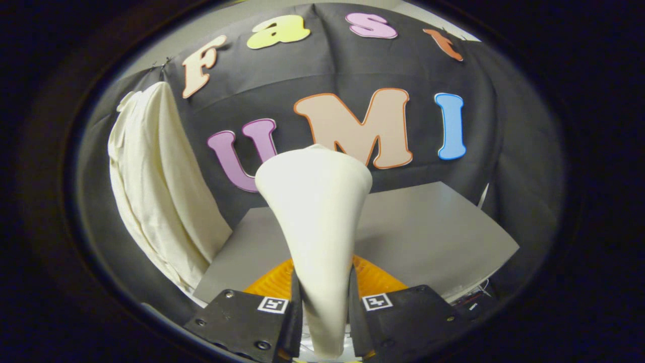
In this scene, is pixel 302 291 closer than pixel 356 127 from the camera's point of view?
Yes

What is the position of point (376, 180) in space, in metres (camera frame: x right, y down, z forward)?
(0.162, -0.020, 0.515)

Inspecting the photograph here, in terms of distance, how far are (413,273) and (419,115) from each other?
495mm

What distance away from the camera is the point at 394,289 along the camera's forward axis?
0.245 feet

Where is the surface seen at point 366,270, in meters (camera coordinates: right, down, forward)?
(0.030, 0.074, 0.106)

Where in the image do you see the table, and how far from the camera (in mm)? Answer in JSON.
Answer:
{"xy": [429, 227], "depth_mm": 279}

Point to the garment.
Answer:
[162,186]

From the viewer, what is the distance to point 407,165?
486 mm

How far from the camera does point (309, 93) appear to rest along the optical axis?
1.305 feet

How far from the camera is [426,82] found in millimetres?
350

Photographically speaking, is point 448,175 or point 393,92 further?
point 448,175

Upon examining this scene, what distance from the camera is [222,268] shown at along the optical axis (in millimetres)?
222

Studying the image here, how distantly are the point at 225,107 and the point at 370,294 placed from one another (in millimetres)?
633

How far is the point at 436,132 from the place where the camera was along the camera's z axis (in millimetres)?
429

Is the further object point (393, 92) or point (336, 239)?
point (393, 92)

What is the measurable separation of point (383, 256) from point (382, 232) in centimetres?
7.0

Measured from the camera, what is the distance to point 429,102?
38.3 cm

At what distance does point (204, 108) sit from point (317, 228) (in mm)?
658

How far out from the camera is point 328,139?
1.505 ft

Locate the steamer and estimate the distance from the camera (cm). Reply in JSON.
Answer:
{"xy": [315, 222], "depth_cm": 10.0}
